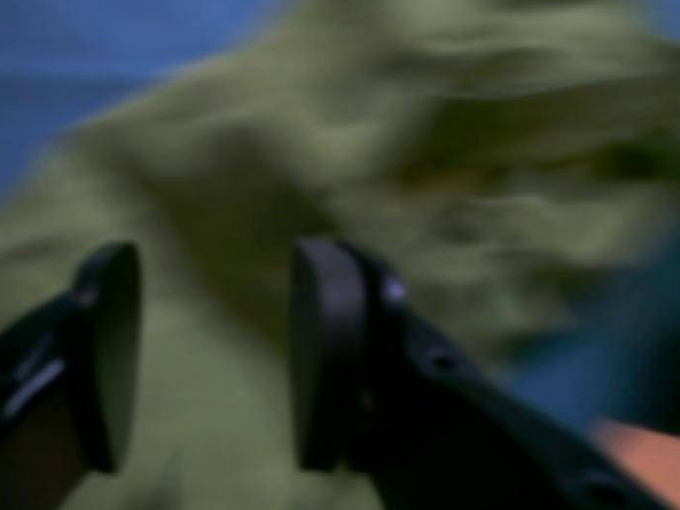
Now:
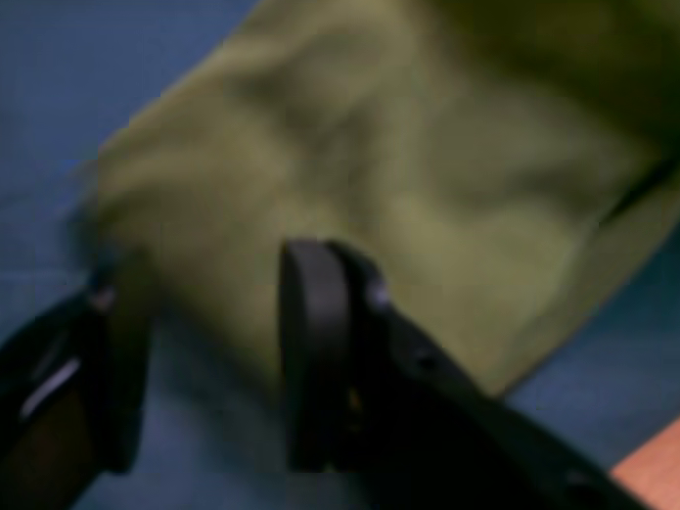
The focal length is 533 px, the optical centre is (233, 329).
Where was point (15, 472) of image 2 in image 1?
on the gripper
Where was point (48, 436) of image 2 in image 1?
on the gripper
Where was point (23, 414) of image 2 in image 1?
on the gripper
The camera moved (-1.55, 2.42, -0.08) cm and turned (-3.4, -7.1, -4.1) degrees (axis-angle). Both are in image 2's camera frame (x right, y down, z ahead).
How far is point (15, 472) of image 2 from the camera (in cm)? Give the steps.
In image 1: it moves with the camera, so can't triangulate
Estimated depth ≈ 7.0 cm
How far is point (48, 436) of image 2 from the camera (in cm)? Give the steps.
In image 1: it moves with the camera, so can't triangulate
Estimated depth ≈ 7.8 cm
